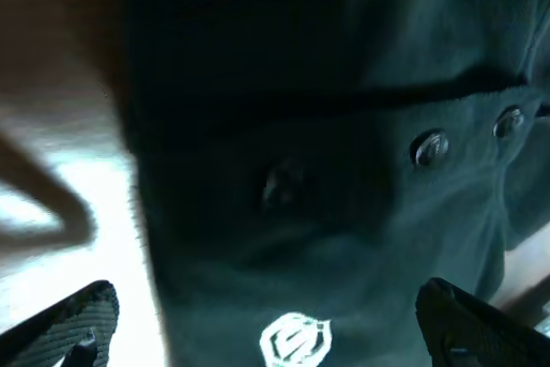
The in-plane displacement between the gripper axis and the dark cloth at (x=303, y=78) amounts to 0.5 inches to the right and 2.0 inches up.
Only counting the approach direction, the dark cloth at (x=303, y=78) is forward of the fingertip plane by 1.8 inches.
